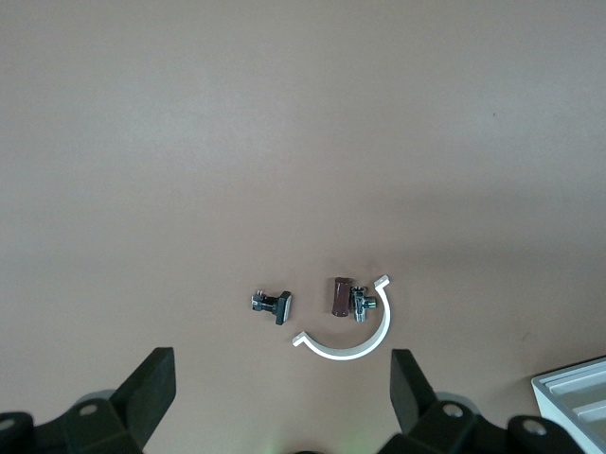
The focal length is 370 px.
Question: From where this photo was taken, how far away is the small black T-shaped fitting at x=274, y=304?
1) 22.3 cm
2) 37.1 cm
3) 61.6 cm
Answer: 3

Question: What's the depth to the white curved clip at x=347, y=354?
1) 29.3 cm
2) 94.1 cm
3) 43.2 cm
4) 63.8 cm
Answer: 4

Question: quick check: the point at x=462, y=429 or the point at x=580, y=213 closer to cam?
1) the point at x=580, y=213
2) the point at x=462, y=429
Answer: 2

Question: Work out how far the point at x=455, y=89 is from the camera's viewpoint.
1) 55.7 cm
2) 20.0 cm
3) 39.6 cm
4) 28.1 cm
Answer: 1

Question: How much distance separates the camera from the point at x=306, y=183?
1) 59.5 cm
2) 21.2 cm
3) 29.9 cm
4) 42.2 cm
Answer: 1

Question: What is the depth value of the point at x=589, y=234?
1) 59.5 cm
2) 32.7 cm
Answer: 1

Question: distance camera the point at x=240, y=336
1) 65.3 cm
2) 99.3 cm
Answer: 1

